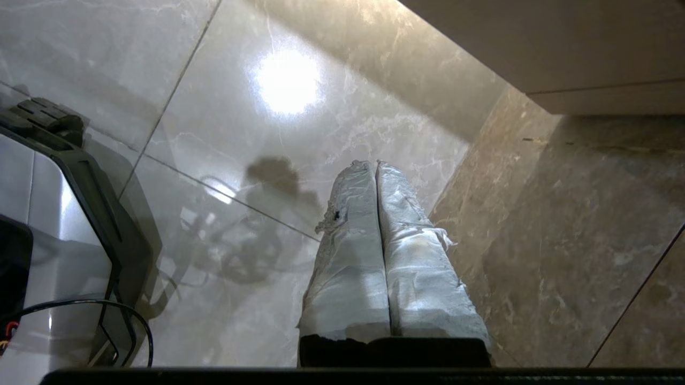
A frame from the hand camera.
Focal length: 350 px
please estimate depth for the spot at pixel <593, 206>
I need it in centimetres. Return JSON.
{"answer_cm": 41.9}
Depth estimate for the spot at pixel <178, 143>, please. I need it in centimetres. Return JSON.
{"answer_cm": 65.6}
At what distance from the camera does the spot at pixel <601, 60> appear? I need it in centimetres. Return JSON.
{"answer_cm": 36.3}
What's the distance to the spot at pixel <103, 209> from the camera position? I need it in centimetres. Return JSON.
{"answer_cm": 46.0}
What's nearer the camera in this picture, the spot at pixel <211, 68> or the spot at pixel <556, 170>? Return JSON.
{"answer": "spot at pixel <556, 170>"}
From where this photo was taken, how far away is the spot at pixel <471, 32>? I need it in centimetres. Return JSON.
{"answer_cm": 45.0}
